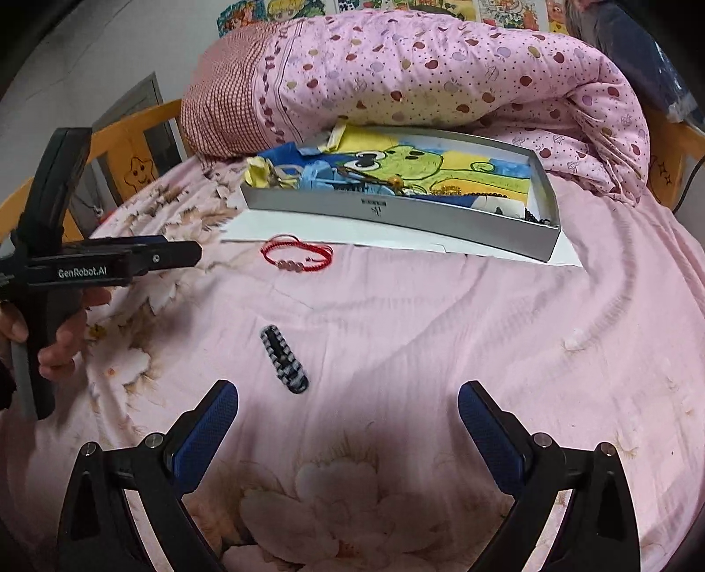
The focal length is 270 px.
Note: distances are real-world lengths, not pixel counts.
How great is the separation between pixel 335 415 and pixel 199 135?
596 mm

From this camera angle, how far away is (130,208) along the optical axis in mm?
357

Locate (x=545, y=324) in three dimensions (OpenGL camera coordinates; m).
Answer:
(0.129, -0.012, -0.142)

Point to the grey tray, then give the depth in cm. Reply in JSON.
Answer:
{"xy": [397, 214], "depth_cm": 22.5}

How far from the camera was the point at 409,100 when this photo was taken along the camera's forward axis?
30.1 centimetres

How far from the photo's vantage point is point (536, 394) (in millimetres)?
115

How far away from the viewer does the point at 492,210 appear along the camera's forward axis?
0.583 feet

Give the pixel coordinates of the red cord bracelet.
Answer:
[298, 258]

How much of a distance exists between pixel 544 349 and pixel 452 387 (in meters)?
0.067

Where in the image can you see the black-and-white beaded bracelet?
(284, 359)

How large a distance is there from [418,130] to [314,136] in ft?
0.607

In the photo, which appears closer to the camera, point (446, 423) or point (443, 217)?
point (446, 423)

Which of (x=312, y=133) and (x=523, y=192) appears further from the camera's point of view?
(x=312, y=133)

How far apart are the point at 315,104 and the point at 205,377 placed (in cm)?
41.9

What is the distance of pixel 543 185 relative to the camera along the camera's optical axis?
22.8 cm

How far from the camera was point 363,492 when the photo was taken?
0.100 m

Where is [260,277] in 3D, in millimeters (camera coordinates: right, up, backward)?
(-70, 23, -210)

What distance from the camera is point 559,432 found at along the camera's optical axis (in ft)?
0.316

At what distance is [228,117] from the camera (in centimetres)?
38.9
